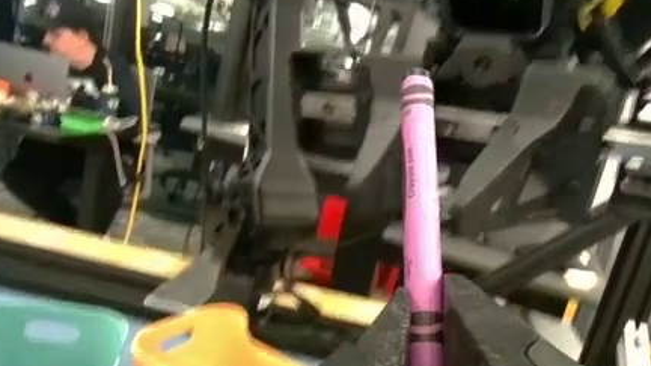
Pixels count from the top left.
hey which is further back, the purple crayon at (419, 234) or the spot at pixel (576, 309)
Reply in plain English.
In this photo, of the purple crayon at (419, 234) and the spot at pixel (576, 309), the more distant one is the spot at pixel (576, 309).
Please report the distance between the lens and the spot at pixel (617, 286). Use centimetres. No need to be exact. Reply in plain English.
From where the picture was taken, the spot at pixel (617, 286) is about 42 centimetres away.
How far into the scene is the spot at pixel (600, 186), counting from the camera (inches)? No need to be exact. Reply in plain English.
From the viewpoint of this photo, the spot at pixel (600, 186) is 7 inches away.
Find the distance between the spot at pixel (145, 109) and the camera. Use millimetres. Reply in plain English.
The spot at pixel (145, 109) appears at a camera distance of 2230 millimetres.
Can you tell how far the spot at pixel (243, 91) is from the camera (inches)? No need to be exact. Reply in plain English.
From where the picture was taken, the spot at pixel (243, 91) is about 38 inches away.
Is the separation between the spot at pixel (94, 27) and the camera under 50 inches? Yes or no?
no
